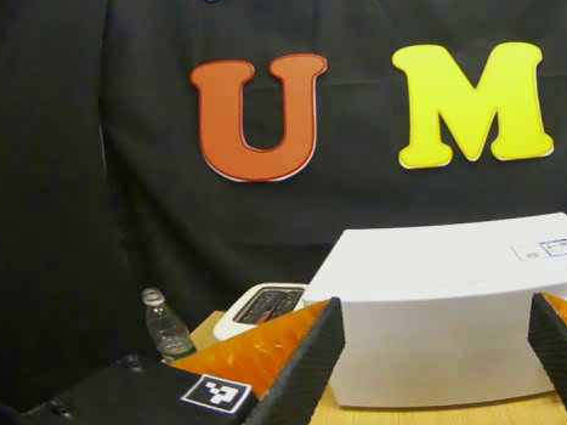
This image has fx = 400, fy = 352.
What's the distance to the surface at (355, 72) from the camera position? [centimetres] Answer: 72.0
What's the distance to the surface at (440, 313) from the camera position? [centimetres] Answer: 36.4
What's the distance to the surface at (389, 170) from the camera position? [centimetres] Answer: 74.4
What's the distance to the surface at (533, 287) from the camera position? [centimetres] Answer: 32.7
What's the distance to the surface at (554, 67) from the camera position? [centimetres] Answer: 60.0
